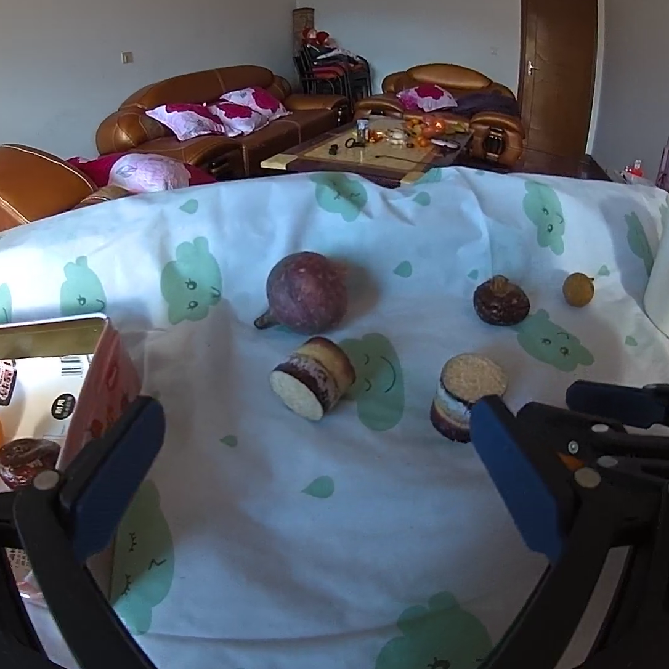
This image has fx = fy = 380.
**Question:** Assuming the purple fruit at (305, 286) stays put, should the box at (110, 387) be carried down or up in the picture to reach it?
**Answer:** up

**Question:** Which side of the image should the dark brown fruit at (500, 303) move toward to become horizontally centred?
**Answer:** left

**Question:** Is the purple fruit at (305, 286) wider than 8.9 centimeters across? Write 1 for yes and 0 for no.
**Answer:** 0

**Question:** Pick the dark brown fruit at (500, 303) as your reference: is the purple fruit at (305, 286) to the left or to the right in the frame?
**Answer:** left

